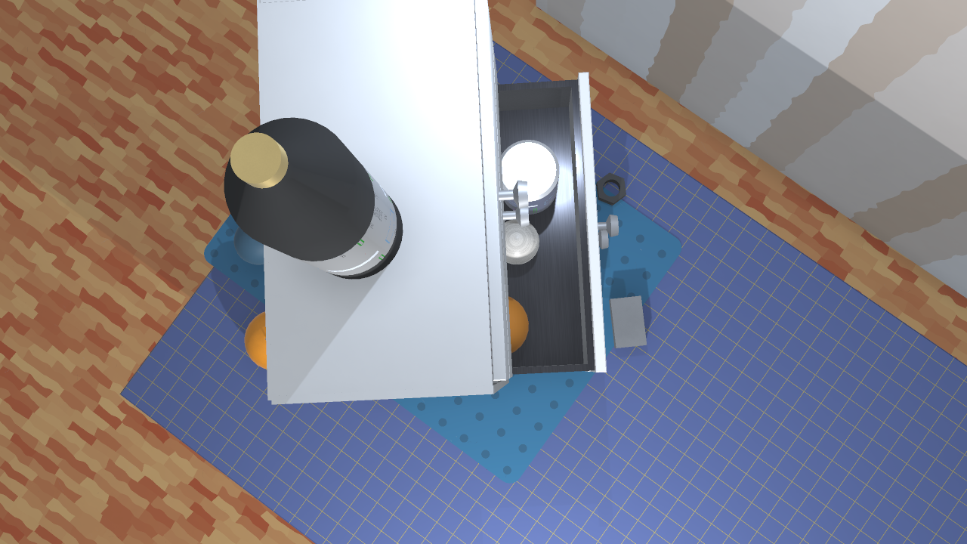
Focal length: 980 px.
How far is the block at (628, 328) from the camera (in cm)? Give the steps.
Physical size ≈ 6.7 cm
Endpoints: (625, 298), (630, 346)
Size in the image = √((630 - 625)² + (346 - 298)²) = 48 px
Depth = focal length × physical size / size in the image = 980 × 6.7 / 48 = 136.8 cm
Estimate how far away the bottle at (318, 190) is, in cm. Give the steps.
Physical size ≈ 8.3 cm
Endpoints: (290, 255), (341, 140)
Size in the image = √((341 - 290)² + (255 - 140)²) = 126 px
Depth = focal length × physical size / size in the image = 980 × 8.3 / 126 = 64.6 cm
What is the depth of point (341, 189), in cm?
63.0
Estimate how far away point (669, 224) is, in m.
1.39
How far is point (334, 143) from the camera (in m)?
0.64
